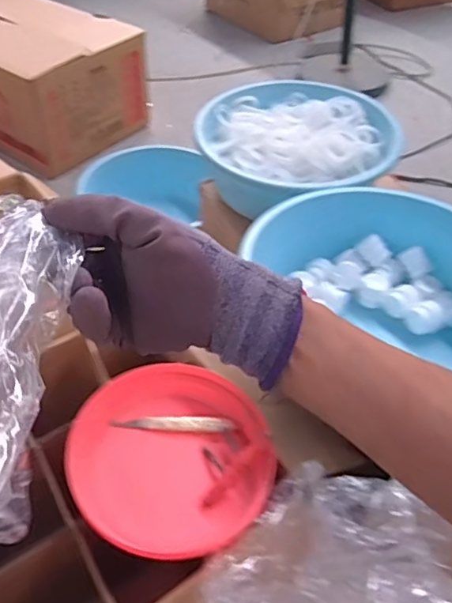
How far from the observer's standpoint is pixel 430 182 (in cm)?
157.8

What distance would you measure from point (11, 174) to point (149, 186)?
1.422 feet

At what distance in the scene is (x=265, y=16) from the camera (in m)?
2.194

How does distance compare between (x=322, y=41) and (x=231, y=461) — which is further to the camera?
(x=322, y=41)

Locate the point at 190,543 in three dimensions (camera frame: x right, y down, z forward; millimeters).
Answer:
(-40, 256, 627)

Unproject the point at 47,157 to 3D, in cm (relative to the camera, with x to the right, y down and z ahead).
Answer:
(-48.8, -39.5, 145.9)

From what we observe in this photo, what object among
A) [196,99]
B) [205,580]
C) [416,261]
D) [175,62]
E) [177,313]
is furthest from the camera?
[175,62]

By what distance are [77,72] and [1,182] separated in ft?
1.594

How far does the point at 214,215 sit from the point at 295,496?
1.848 ft

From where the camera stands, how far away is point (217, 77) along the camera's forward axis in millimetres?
2065

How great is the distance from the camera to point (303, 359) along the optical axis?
30.5 cm

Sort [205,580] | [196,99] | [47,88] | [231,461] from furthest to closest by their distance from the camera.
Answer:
[196,99]
[47,88]
[231,461]
[205,580]

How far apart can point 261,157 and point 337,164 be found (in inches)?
5.17

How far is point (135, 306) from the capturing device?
317mm

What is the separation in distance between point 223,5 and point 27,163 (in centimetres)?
133.4

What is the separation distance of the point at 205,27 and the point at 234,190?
5.943 ft

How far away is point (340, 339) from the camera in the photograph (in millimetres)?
308

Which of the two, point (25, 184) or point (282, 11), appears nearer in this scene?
point (25, 184)

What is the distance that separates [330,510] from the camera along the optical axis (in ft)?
1.849

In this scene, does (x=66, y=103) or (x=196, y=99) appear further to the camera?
(x=196, y=99)

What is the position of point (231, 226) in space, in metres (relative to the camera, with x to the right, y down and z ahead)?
(0.007, -0.139, 1.002)

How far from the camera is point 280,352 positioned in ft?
1.000

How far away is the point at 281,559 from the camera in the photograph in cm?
60.2
